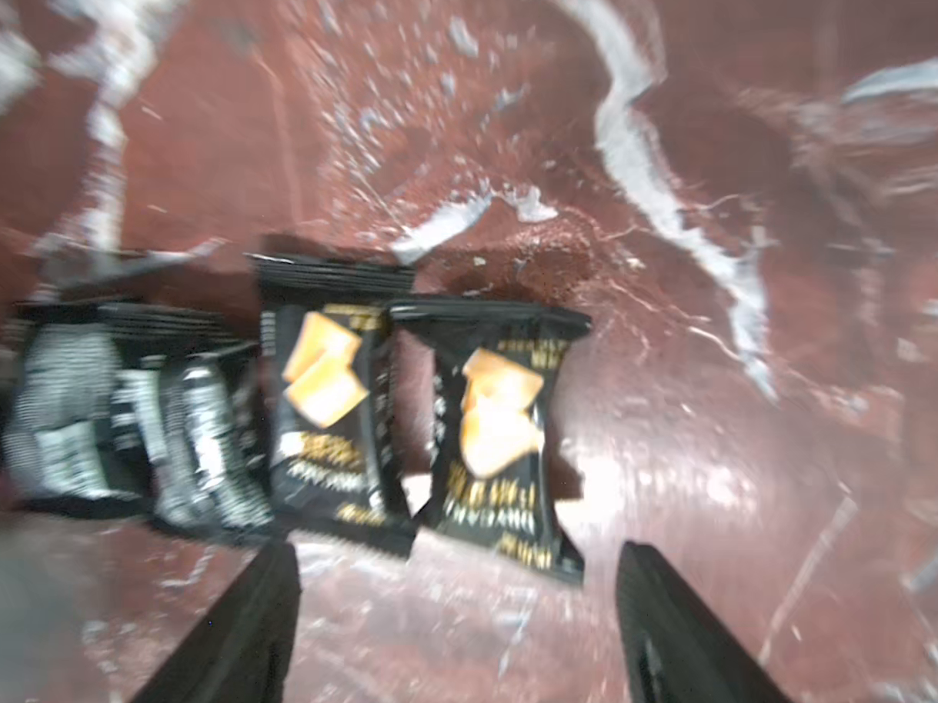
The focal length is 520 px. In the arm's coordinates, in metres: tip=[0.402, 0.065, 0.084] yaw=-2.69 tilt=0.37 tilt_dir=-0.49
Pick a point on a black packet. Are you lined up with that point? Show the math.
Black packet: pixel (500, 344)
Going straight down, the gripper lands at: (491, 458)
Offset right in the image ≈ 0.001 m
Offset up in the image ≈ 0.027 m
Image right, in the arm's axes = (cos(yaw), sin(yaw)) = (cos(-2.69), sin(-2.69)) = (-0.900, -0.436)
Image up, in the arm's axes = (-sin(yaw), cos(yaw)) = (0.436, -0.900)
Move = offset right × image right + offset up × image up = 0.001 × (-0.900, -0.436) + 0.027 × (0.436, -0.900) = (0.011, -0.025) m
Goal = tip + move = (0.402, 0.065) + (0.011, -0.025) = (0.413, 0.040) m
Distance to move = √(0.011² + (-0.025)²) = 0.027 m
Lined up (within 0.02 m)? 0.027 ≥ 0.02, so no
